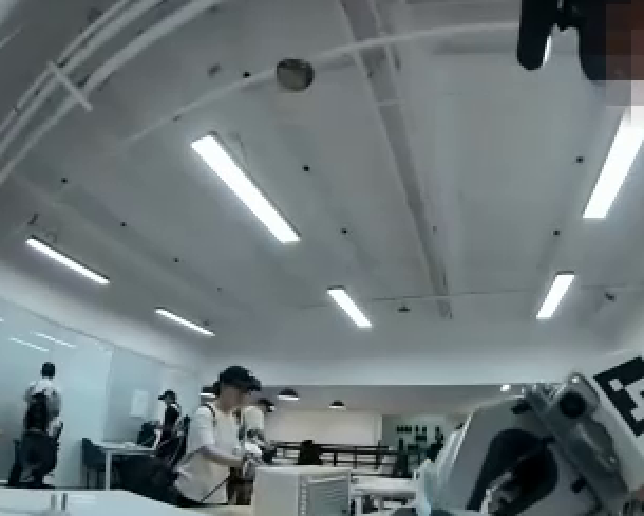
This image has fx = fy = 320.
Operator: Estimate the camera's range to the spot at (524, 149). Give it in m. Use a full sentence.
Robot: From where the picture was taken, the spot at (524, 149) is about 2.464 meters away.
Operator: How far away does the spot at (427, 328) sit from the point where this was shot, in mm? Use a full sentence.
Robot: The spot at (427, 328) is at a depth of 5348 millimeters.
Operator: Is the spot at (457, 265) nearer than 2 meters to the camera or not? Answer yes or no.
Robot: no
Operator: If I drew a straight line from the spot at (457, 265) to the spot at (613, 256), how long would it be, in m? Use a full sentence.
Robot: The distance of the spot at (457, 265) from the spot at (613, 256) is about 2.102 meters.
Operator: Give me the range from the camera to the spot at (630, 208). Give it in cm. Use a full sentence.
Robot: From the lens, the spot at (630, 208) is about 240.4 centimeters away.
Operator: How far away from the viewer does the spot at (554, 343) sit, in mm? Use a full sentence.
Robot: The spot at (554, 343) lies at roughly 4379 millimeters from the camera.
